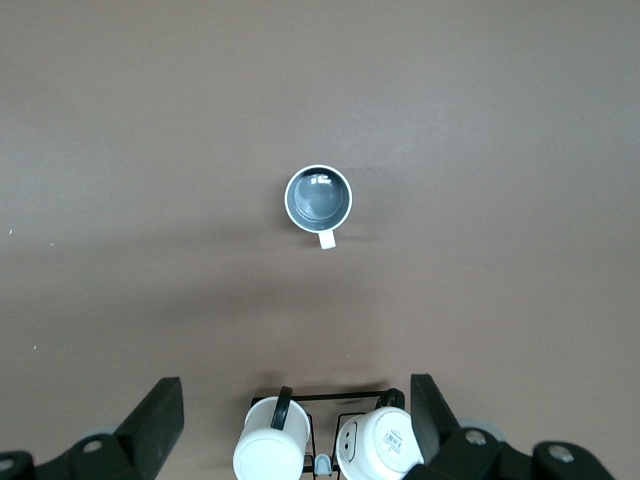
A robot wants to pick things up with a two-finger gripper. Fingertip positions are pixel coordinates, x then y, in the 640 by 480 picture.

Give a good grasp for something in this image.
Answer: [[313, 235], [355, 185]]

